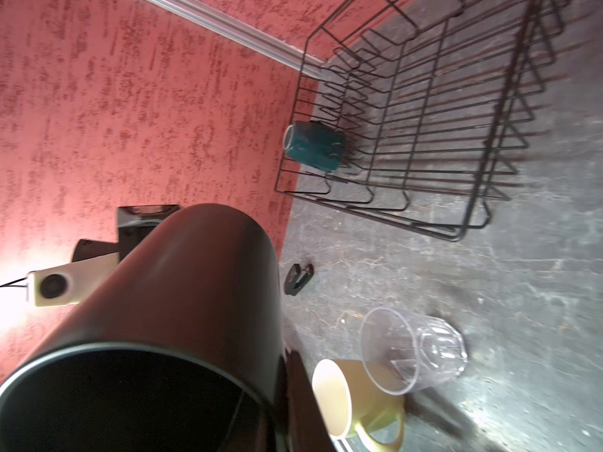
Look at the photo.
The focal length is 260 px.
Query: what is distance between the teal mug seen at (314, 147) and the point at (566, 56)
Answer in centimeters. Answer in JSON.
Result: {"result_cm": 32.8}
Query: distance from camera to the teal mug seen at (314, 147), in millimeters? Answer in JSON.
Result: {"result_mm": 509}
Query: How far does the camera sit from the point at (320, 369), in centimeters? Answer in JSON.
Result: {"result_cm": 38.0}
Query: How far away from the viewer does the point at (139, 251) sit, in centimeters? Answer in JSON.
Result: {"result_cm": 8.6}
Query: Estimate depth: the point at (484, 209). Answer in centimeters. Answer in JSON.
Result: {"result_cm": 32.6}
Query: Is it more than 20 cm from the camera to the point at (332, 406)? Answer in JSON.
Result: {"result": true}
